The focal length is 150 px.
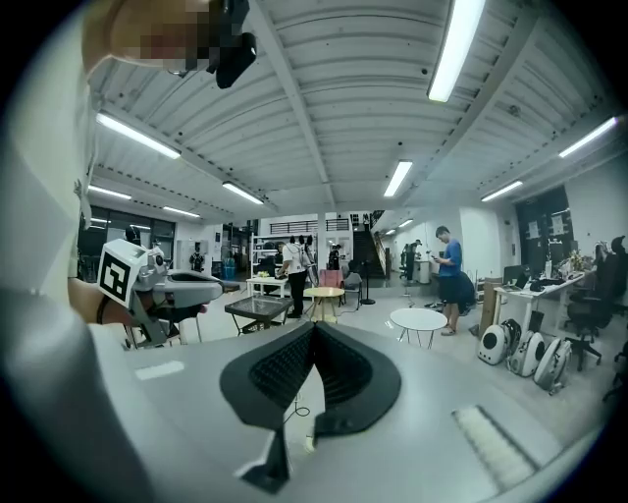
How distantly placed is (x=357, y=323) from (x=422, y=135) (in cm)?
315.7

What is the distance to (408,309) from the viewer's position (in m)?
1.272

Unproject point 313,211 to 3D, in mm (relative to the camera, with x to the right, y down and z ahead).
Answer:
(-114, -1169, 4548)

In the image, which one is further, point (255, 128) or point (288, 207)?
point (288, 207)

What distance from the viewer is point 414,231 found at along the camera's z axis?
4.623 metres

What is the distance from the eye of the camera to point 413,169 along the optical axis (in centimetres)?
237.3

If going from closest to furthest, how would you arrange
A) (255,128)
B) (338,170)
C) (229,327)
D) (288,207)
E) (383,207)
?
1. (255,128)
2. (229,327)
3. (338,170)
4. (383,207)
5. (288,207)

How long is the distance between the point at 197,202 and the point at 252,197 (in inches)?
91.97

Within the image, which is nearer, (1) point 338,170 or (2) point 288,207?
(1) point 338,170

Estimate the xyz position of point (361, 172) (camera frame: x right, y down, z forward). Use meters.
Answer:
(0.883, -1.526, 2.697)

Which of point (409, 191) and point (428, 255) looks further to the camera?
point (428, 255)

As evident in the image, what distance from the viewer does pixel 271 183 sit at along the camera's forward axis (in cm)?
313.8

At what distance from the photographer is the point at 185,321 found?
2018mm

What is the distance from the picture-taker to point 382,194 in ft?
11.986

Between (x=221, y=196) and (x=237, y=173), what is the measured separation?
1.445 metres

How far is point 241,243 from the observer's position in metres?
5.072

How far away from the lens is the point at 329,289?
7.277 feet

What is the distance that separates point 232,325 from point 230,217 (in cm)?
389.5

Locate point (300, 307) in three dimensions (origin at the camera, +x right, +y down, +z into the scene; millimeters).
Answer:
(-328, 1179, 2840)

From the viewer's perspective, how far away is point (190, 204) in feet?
12.066

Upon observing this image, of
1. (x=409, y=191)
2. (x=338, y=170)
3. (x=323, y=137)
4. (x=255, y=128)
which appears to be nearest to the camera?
(x=255, y=128)

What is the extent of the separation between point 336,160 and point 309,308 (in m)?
3.082

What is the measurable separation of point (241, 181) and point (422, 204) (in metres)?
4.804
